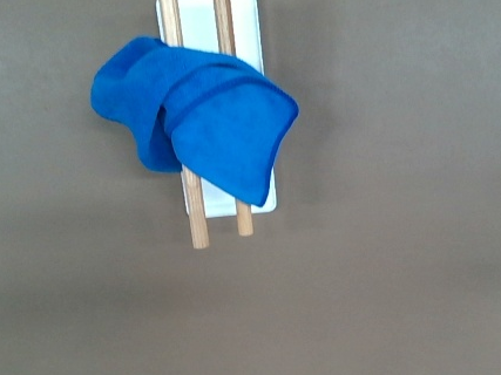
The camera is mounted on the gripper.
I need the length of the blue towel. Measure in centimetres. Return JSON.
Answer:
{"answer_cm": 18}
